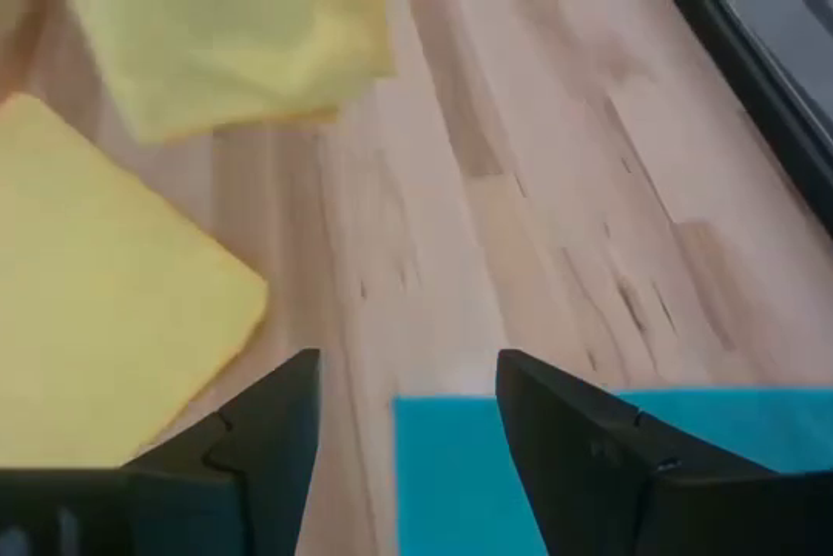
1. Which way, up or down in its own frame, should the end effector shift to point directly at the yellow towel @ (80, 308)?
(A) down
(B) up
(A)
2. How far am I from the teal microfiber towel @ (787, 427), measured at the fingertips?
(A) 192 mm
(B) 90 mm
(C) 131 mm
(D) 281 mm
(D)
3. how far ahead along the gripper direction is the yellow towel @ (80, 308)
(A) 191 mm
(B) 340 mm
(A)
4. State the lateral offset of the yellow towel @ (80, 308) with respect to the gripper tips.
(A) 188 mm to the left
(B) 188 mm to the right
(A)
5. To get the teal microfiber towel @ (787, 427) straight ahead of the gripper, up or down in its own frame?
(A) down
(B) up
(A)
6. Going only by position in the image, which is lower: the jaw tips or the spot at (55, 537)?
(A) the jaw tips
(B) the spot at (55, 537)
(B)
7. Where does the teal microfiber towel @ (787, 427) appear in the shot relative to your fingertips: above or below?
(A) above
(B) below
(B)
